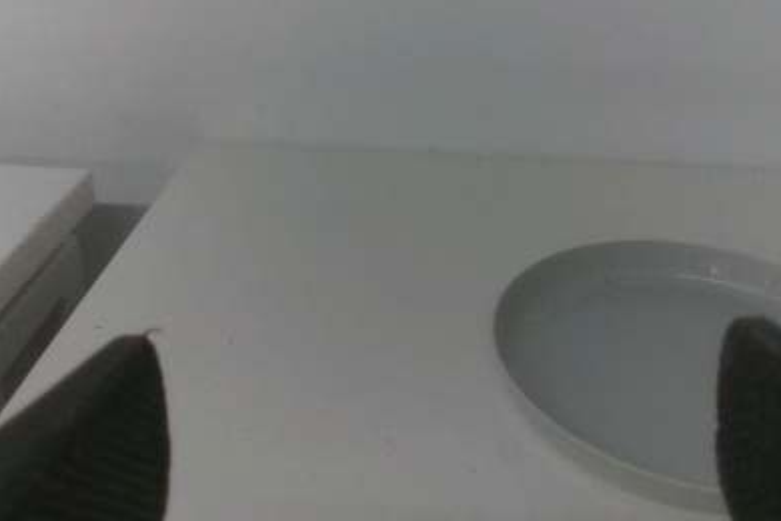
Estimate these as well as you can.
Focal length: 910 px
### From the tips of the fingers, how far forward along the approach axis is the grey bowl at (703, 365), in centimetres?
about 27.2 centimetres

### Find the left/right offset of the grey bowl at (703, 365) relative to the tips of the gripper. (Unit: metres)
right by 0.137 metres

